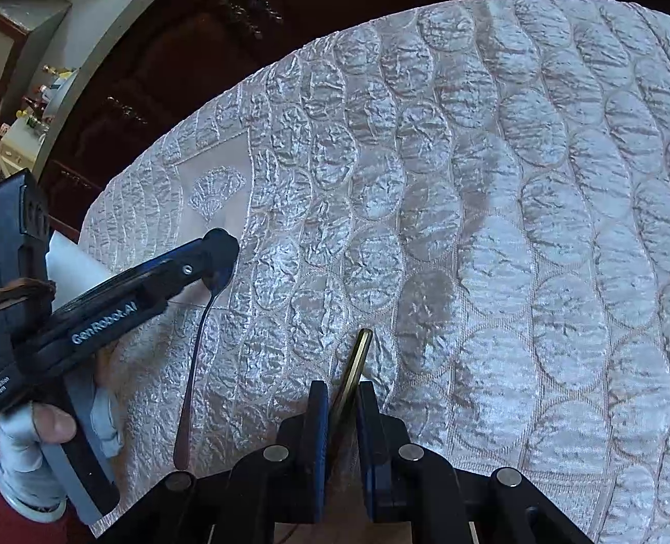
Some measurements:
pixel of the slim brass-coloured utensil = [357, 358]
